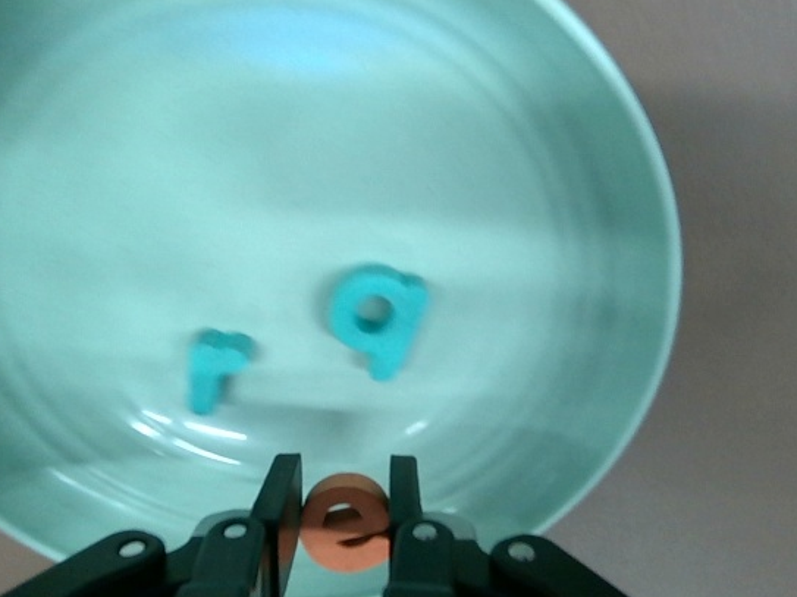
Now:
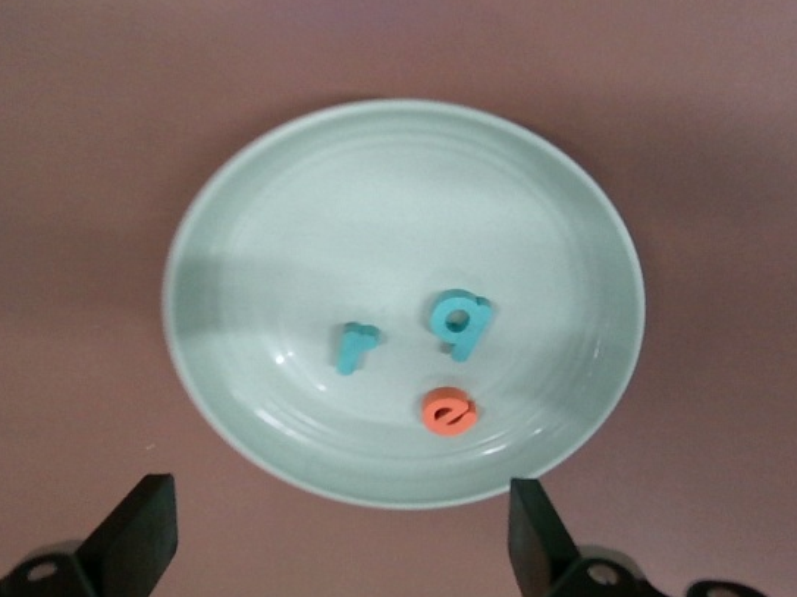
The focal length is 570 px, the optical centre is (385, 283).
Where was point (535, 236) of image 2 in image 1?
[489, 162]
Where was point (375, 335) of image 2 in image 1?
[243, 347]
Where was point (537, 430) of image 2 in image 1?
[513, 476]
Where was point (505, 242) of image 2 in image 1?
[442, 176]
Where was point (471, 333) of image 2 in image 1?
[398, 334]
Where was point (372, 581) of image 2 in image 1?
out of view
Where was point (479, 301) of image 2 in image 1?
[406, 280]
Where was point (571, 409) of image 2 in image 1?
[564, 441]
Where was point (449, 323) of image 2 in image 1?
[362, 319]
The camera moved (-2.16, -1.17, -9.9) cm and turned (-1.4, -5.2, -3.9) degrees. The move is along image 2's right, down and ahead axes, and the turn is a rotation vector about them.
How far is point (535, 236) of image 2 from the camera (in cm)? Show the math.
In image 1: (489, 162)
Lens distortion: small
With the camera's turn undone = (489, 162) rotated by (1.4, 5.2, 3.9) degrees = (553, 154)
Disparity in y = 154 - 236 = -82 px
Pixels from centre = 154 - 283 = -129 px
Depth = (focal length · move down - pixels from centre · move ahead) / disparity = (570 · (-1.17) - (-129) · (-9.9)) / (-82) = (-666.9 - 1277.1) / (-82) = -1944 / (-82) = 23.7 cm
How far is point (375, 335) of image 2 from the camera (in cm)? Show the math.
In image 1: (243, 347)
Lens distortion: small
With the camera's turn undone = (243, 347) rotated by (1.4, 5.2, 3.9) degrees = (294, 324)
Disparity in x = 294 - 375 = -81 px
Pixels from centre = 294 - 385 = -91 px
Depth = (focal length · move right - pixels from centre · move ahead) / disparity = (570 · (-2.16) - (-91) · (-9.9)) / (-81) = (-1231.2 - 900.9) / (-81) = -2132.1 / (-81) = 26.3 cm
